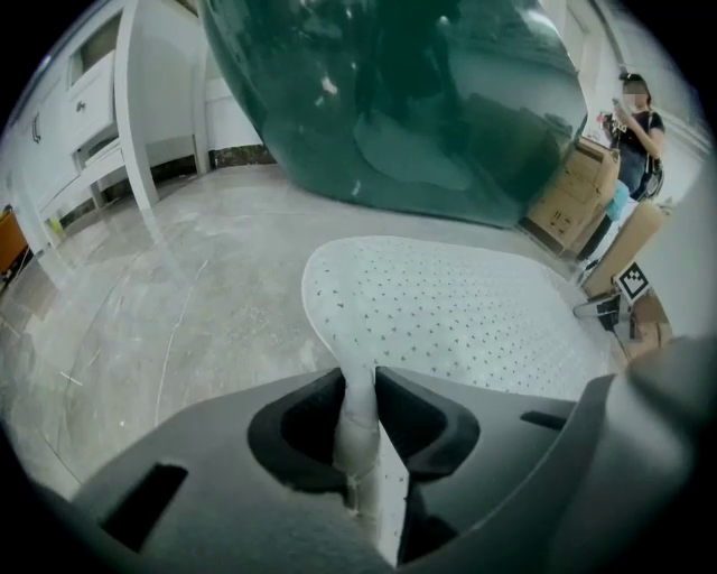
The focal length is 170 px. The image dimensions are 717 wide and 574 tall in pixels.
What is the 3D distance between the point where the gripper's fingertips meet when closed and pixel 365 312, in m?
0.048

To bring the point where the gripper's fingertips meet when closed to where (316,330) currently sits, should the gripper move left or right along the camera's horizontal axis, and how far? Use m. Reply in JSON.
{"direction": "left", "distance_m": 0.043}

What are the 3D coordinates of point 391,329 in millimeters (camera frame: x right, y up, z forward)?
(29, -38, 146)

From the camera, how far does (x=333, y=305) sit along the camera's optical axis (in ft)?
0.468

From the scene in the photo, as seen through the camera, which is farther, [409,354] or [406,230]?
[406,230]

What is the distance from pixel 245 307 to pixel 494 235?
59.2cm

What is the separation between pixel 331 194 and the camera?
32.8 centimetres

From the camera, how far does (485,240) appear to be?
356 millimetres

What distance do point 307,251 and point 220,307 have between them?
0.118m

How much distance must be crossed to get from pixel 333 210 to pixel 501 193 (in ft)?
1.426

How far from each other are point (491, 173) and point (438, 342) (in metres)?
0.395

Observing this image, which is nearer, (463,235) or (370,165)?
(370,165)

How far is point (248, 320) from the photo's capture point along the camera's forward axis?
13.0 centimetres

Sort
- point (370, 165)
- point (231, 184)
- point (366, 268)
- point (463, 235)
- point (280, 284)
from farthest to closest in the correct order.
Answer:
1. point (231, 184)
2. point (463, 235)
3. point (370, 165)
4. point (366, 268)
5. point (280, 284)

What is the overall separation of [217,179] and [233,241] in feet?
1.637

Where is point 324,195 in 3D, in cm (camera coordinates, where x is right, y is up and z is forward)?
(-7.7, 20.3, 34.7)

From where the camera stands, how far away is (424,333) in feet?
0.480

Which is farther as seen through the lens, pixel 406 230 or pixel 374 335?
pixel 406 230

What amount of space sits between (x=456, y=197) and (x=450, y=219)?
0.074m

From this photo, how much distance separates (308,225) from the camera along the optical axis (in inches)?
9.98

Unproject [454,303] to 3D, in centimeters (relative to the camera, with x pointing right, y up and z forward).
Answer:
(11.0, -1.9, 17.9)

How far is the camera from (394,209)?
0.335m

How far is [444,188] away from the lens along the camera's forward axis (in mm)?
302

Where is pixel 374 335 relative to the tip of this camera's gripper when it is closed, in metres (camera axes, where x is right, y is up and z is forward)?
(0.006, 0.011, 0.032)

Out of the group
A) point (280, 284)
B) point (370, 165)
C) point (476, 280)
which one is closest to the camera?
point (280, 284)

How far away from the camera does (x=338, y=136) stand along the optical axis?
21.6 centimetres
